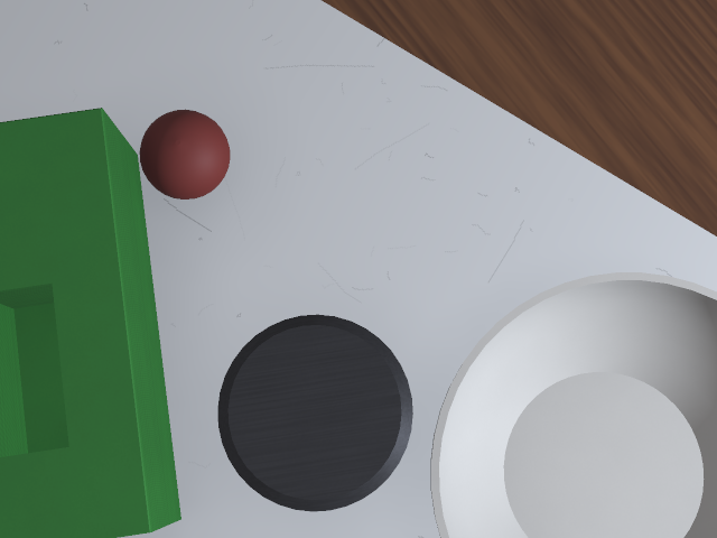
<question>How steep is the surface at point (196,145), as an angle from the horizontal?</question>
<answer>around 23 degrees</answer>
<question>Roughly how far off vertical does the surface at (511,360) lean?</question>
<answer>around 38 degrees</answer>
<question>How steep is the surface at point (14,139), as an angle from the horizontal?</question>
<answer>around 0 degrees</answer>
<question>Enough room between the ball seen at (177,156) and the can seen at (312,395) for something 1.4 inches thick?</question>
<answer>yep</answer>
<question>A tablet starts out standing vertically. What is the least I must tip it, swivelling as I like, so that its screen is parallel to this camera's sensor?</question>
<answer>around 81 degrees</answer>
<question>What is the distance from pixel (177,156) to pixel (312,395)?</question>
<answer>around 5.8 inches</answer>
